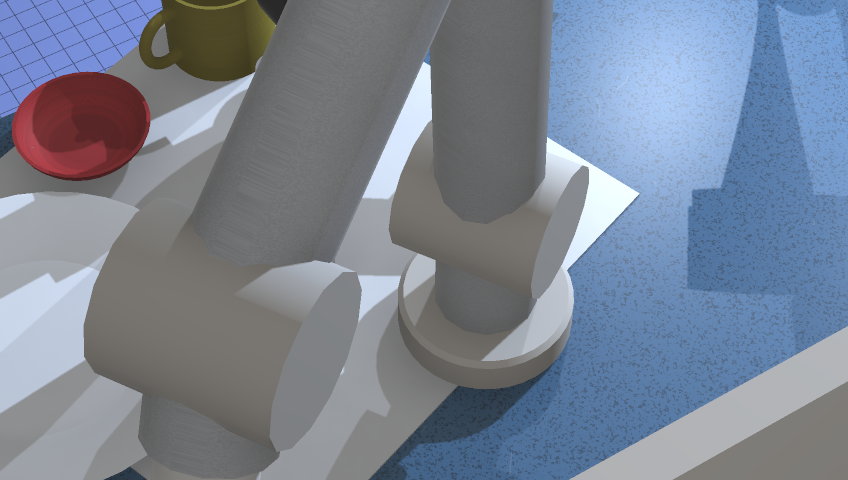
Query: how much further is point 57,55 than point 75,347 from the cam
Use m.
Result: 1.20 metres
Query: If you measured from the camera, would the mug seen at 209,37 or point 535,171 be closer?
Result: point 535,171
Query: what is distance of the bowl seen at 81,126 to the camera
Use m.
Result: 1.56 metres
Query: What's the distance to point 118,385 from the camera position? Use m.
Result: 1.42 metres
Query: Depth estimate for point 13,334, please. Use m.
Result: 1.44 metres
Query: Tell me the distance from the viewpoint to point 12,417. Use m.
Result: 1.40 metres
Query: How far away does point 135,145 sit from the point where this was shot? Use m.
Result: 1.54 metres
